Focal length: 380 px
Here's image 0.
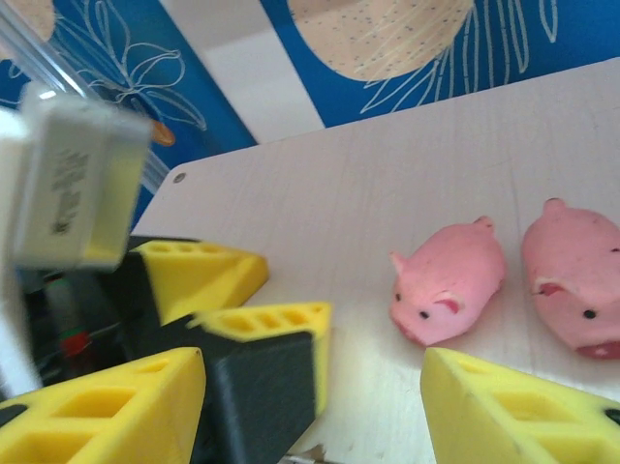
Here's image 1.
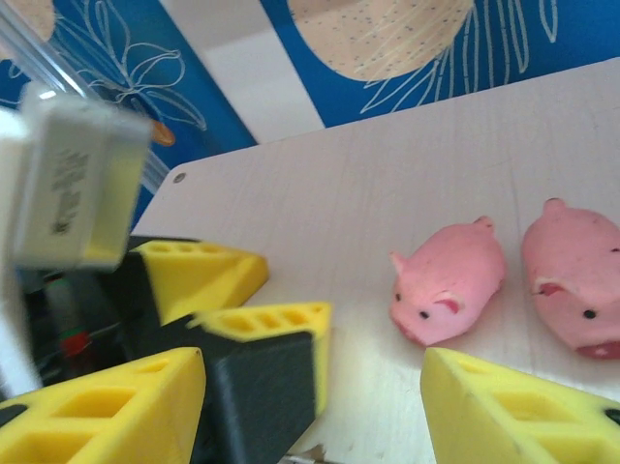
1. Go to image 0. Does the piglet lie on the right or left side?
right
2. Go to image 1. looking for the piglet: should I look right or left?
right
